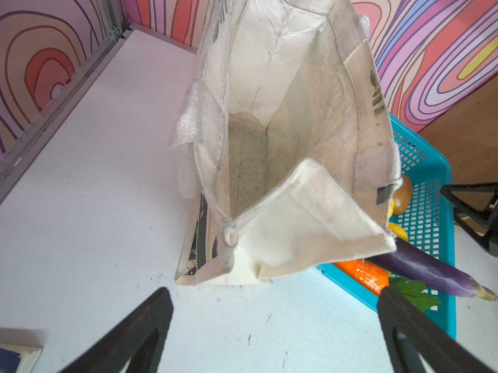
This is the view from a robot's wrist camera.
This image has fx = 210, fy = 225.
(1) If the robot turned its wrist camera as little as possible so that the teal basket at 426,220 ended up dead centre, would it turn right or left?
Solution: Right
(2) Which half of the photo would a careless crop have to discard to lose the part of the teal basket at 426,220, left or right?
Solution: Right
